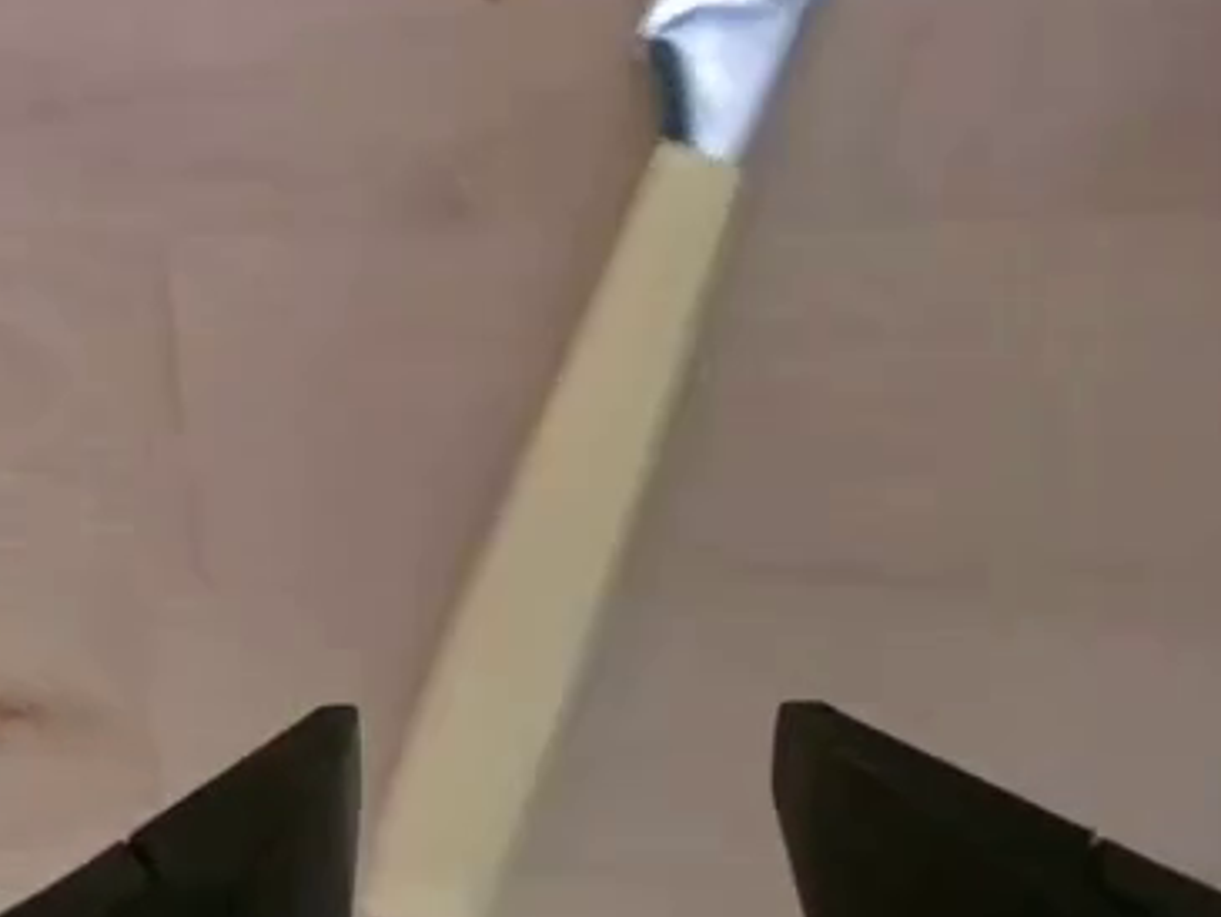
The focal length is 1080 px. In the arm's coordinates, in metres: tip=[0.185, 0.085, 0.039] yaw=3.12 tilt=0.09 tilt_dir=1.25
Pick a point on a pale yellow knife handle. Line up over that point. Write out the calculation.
Pale yellow knife handle: at (503, 677)
Spot straight below the gripper: (546, 562)
Gap right in the image ≈ -0.006 m
Gap up in the image ≈ -0.018 m
Image right, in the arm's axes = (cos(yaw), sin(yaw)) = (cos(3.12), sin(3.12)) = (-1.000, 0.022)
Image up, in the arm's axes = (-sin(yaw), cos(yaw)) = (-0.022, -1.000)
Move = gap right × image right + gap up × image up = -0.006 × (-1.000, 0.022) + (-0.018) × (-0.022, -1.000) = (0.006, 0.018) m
Target = tip + move = (0.185, 0.085) + (0.006, 0.018) = (0.191, 0.103) m
Length of the move = √(0.006² + 0.018²) = 0.019 m
Lined up before moving (within 0.02 m)? 0.019 < 0.02, so yes
